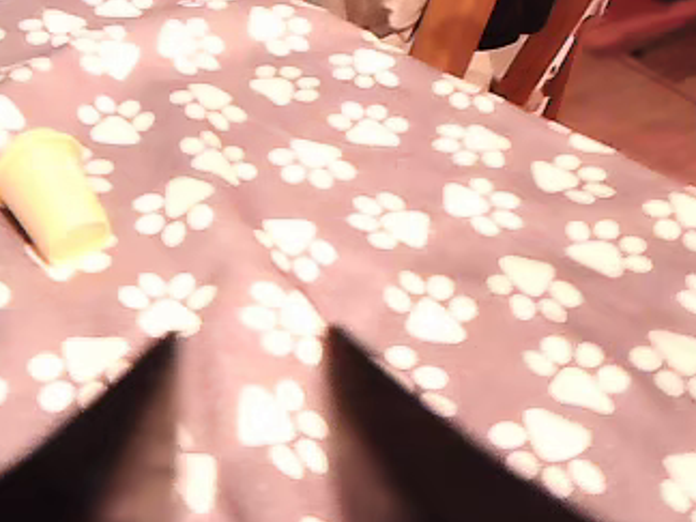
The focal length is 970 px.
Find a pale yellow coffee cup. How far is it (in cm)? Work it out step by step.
Position in the image: (39, 179)
Opposite edges: (18, 135), (73, 261)
Size in pixels = √((73 − 18)² + (261 − 135)²) = 137 px
Physical size ≈ 4.8 cm
Distance = focal length × physical size ÷ size in pixels = 970 × 4.8 ÷ 137 = 34.0 cm
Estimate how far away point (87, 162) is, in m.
0.386
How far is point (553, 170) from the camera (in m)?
0.411
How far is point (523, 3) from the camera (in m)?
0.625
